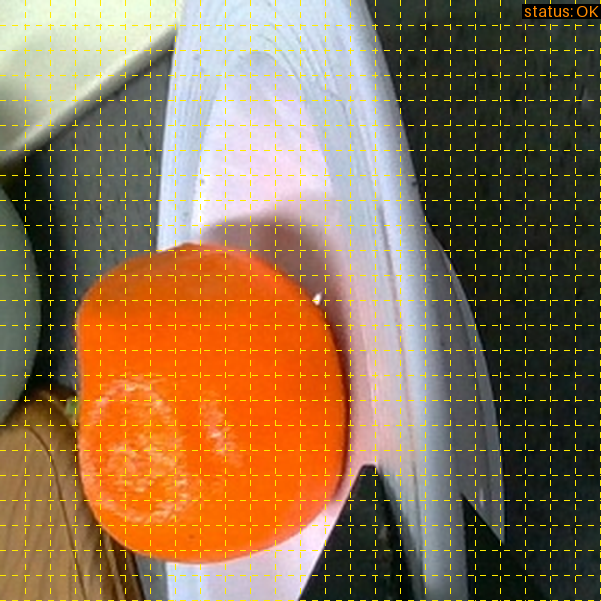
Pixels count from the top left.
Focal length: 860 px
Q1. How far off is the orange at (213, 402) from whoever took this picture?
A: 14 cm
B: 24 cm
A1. A

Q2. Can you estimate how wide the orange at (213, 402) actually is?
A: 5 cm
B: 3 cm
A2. A

